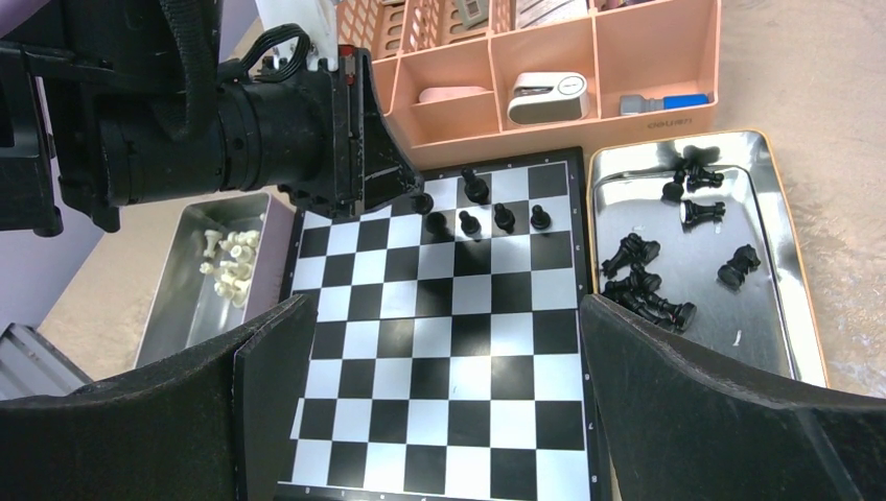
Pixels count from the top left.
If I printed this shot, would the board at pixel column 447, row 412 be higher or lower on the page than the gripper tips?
In the shot, the board at pixel column 447, row 412 appears lower than the gripper tips.
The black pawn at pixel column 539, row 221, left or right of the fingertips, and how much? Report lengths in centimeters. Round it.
My estimate is 7 centimeters to the right.
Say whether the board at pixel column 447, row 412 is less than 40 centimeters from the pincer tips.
Yes
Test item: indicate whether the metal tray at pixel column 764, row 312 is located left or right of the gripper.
It's right for the metal tray at pixel column 764, row 312.
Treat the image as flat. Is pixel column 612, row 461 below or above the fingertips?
Pixel column 612, row 461 appears below the fingertips in the image.
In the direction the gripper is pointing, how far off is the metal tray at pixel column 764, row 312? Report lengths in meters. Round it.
0.08 meters or so.
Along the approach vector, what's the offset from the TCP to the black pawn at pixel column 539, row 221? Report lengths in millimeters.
Close to 164 millimeters.
